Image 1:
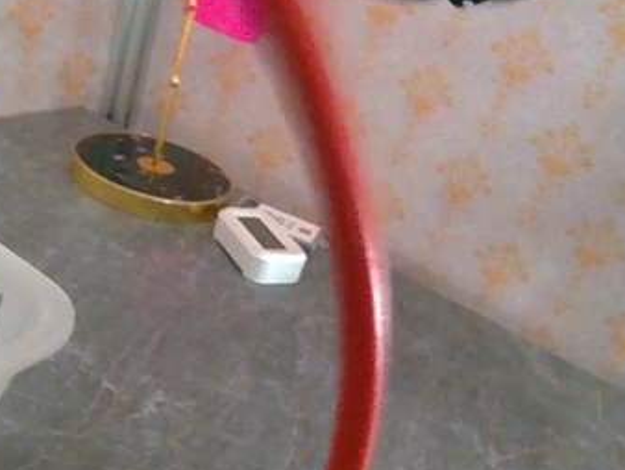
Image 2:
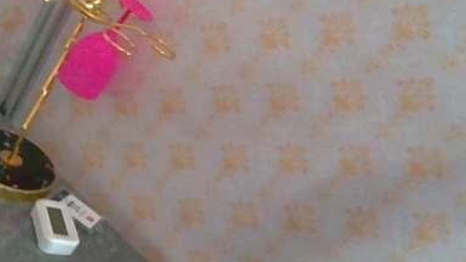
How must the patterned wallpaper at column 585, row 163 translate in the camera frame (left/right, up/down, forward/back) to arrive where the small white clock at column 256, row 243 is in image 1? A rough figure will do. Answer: Left by 0.30 metres, down by 0.08 metres, back by 0.05 metres
